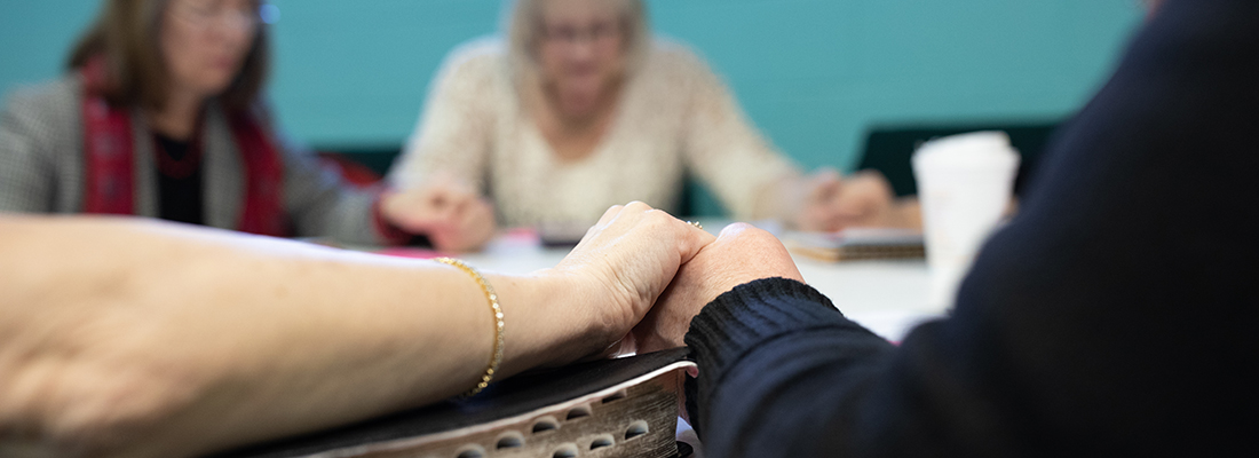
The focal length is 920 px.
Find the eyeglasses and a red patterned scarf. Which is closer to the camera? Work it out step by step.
Eyeglasses: pixel (582, 33), depth ≈ 151.9 cm
Red patterned scarf: pixel (123, 163), depth ≈ 119.5 cm
Compare the depths: 119.5 < 151.9
Answer: red patterned scarf
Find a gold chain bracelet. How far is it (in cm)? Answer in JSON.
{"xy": [496, 322], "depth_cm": 41.9}
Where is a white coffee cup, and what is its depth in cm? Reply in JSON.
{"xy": [960, 203], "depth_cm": 74.2}
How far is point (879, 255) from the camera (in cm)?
94.6
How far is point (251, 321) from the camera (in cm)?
34.4
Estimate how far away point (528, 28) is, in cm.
155.4
